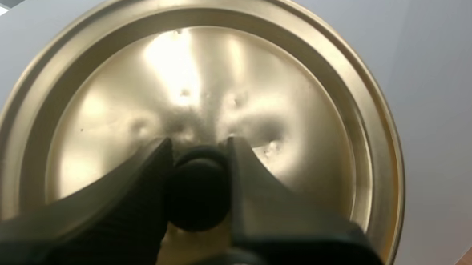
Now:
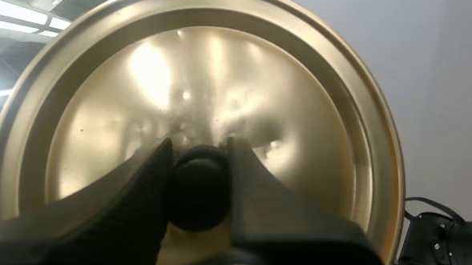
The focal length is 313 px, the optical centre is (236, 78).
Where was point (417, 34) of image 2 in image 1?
[372, 62]
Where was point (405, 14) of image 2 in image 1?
[362, 41]
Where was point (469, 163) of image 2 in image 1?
[410, 201]
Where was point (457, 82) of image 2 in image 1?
[406, 116]
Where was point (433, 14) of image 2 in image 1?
[388, 45]
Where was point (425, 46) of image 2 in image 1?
[379, 76]
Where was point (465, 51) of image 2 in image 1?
[415, 86]
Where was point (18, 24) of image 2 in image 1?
out of view
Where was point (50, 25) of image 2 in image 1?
out of view
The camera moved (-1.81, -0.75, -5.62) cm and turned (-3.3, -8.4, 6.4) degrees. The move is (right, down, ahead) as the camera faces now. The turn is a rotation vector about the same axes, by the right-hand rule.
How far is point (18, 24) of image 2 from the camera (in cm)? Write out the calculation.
In image 1: out of view, so can't triangulate
Estimated depth ≈ 227.7 cm
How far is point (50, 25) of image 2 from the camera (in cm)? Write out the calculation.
In image 1: out of view, so can't triangulate
Estimated depth ≈ 256.2 cm
